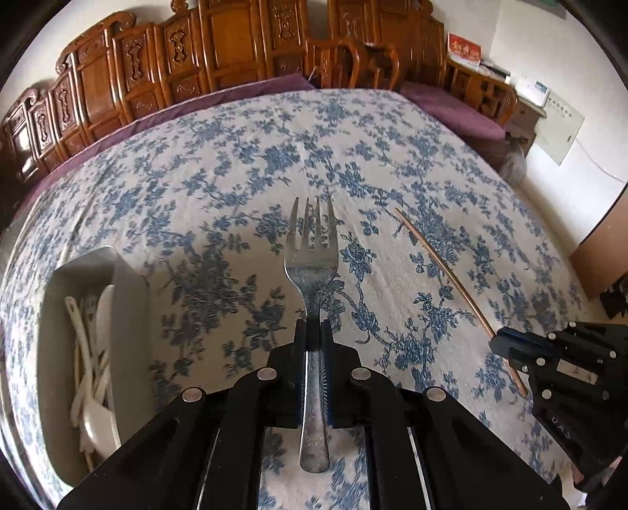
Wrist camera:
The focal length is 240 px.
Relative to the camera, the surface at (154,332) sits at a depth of 17.0 cm.
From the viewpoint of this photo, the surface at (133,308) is 15.4 cm away.
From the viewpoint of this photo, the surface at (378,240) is 22.3 cm away.
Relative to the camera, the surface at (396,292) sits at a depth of 19.5 cm.
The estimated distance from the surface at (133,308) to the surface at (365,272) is 20.0 cm.
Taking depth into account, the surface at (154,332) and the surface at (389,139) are 40.3 cm apart.
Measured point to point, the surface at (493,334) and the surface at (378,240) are 14.2 cm apart.
